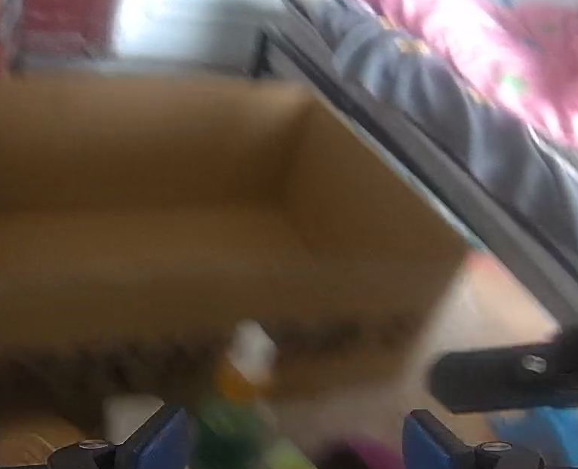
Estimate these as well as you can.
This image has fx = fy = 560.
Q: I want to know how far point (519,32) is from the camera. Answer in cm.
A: about 100.5 centimeters
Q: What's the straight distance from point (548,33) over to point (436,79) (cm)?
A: about 54.5 centimeters
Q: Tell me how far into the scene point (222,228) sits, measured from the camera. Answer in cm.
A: about 44.2 centimeters
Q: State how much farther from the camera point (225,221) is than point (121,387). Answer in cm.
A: about 22.4 centimeters
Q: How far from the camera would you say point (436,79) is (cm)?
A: about 79.2 centimeters
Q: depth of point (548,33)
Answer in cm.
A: about 112.5 centimeters
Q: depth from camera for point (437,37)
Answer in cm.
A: about 94.5 centimeters
